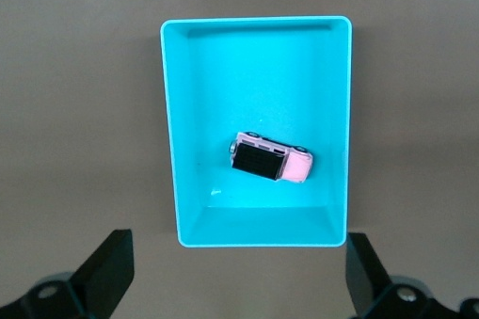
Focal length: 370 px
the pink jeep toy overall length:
12.4 centimeters
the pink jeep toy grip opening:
5.5 centimeters
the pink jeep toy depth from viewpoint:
54.0 centimeters
